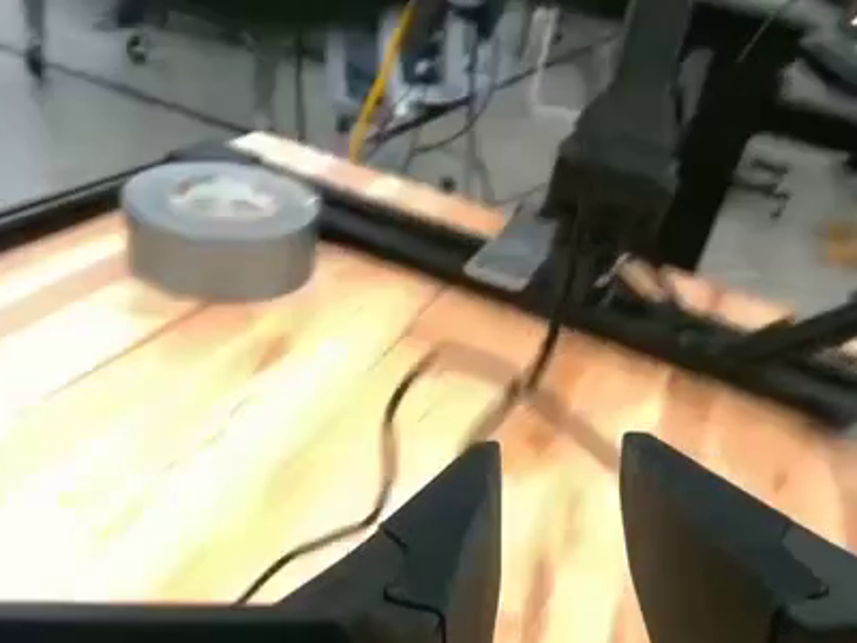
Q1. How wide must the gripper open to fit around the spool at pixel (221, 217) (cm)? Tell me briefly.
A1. Approximately 12.3 centimetres.

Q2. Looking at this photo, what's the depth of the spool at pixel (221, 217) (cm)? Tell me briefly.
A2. Looks like 48.2 centimetres.

